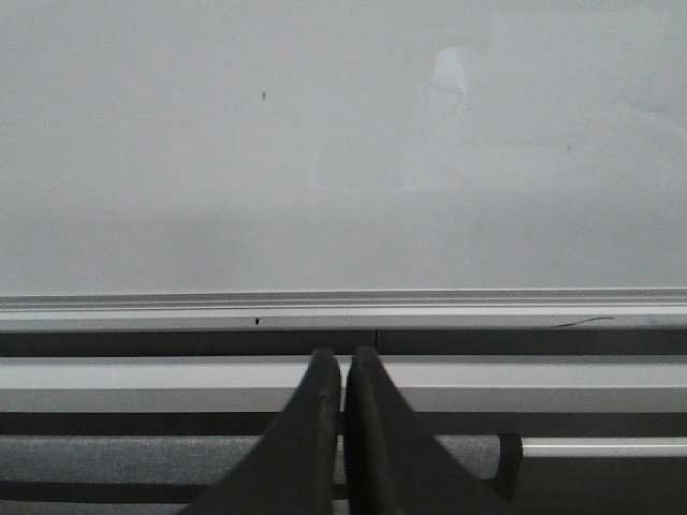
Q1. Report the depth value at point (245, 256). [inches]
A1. 11.7 in

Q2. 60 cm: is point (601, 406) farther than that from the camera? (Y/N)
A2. N

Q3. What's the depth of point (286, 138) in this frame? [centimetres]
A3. 26.5 cm

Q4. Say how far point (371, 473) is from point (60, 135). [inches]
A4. 10.0 in

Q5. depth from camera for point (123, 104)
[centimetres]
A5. 25.6 cm

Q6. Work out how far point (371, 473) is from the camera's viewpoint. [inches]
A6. 2.8 in

